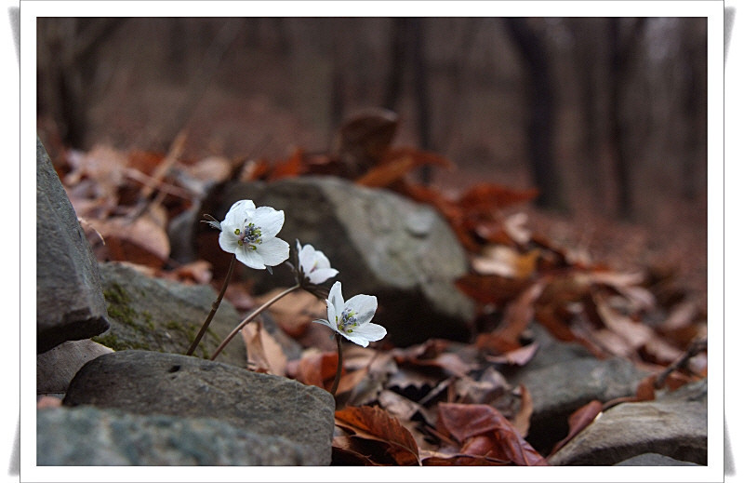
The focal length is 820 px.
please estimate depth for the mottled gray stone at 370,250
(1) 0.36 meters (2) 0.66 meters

1

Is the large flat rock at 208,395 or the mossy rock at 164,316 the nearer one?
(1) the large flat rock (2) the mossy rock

1

